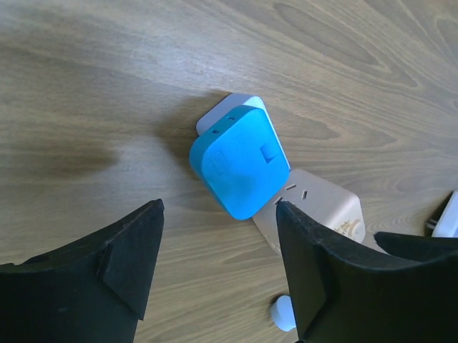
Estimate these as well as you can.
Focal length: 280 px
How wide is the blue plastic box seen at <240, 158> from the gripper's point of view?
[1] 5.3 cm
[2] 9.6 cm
[1]
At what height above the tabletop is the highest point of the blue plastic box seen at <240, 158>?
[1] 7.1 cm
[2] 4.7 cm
[2]
